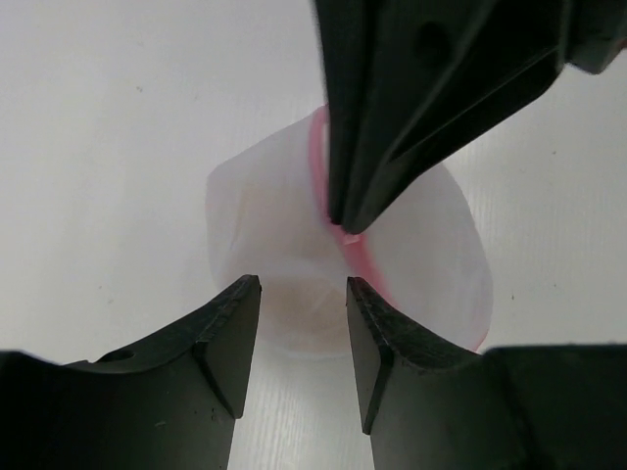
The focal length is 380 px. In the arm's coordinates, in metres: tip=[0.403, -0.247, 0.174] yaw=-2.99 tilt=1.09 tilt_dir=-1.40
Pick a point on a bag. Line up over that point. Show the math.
Bag: at (421, 255)
Spot straight below the gripper: (317, 300)
Offset right in the image ≈ 0.083 m
Offset up in the image ≈ 0.034 m
Image right, in the arm's axes = (cos(yaw), sin(yaw)) = (cos(-2.99), sin(-2.99)) = (-0.989, -0.151)
Image up, in the arm's axes = (-sin(yaw), cos(yaw)) = (0.151, -0.989)
Move = offset right * image right + offset up * image up = 0.083 * (-0.989, -0.151) + 0.034 * (0.151, -0.989) = (-0.077, -0.046) m
New position = tip + move = (0.403, -0.247) + (-0.077, -0.046) = (0.326, -0.293) m
Length of the move = sqrt((-0.077)^2 + (-0.046)^2) = 0.090 m
Lined up before moving (within 0.02 m)? 0.090 >= 0.02, so no
